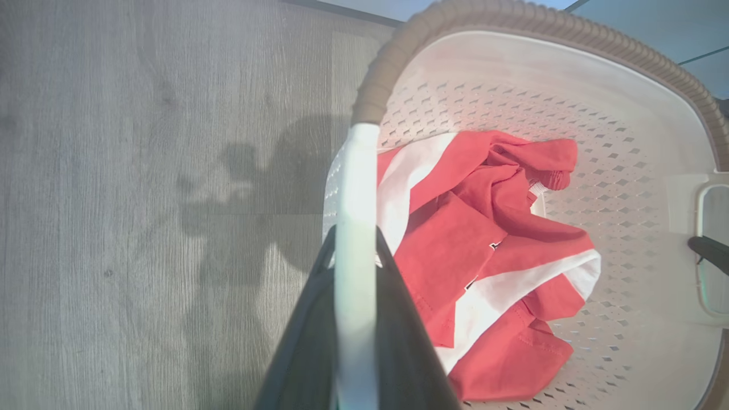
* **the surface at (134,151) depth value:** 37.6 cm
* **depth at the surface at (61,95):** 35.1 cm
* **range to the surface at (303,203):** 44.3 cm
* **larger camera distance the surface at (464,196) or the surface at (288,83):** the surface at (288,83)
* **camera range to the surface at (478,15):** 10.9 cm
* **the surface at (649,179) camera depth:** 21.2 cm
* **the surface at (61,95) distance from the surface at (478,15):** 51.4 cm
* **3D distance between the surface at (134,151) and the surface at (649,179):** 57.0 cm
